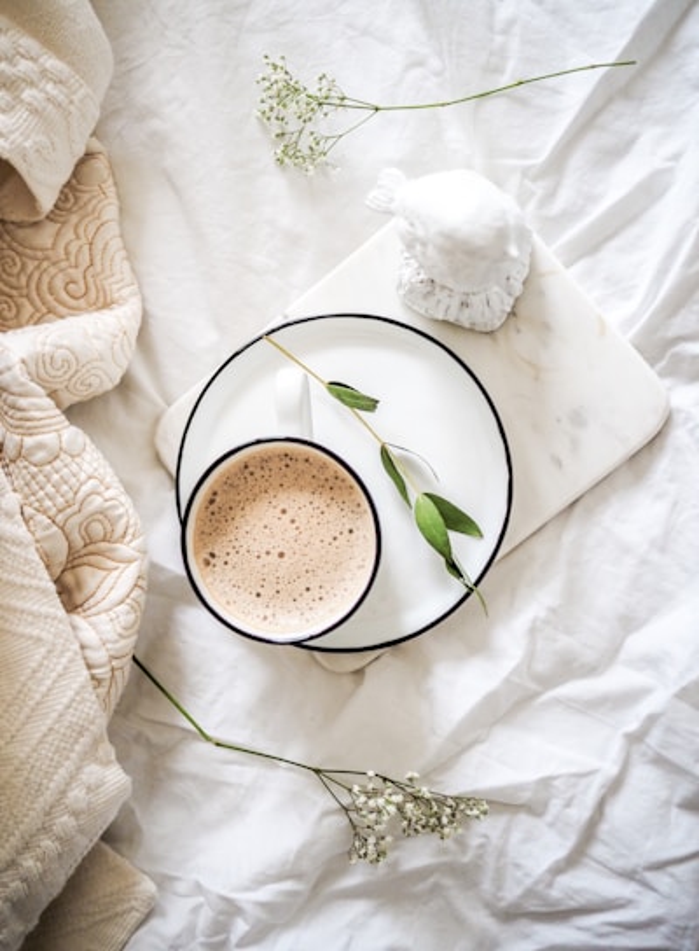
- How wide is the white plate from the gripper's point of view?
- 16.3 centimetres
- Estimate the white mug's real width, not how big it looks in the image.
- 9.3 centimetres
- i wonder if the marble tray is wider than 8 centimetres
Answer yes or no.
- yes
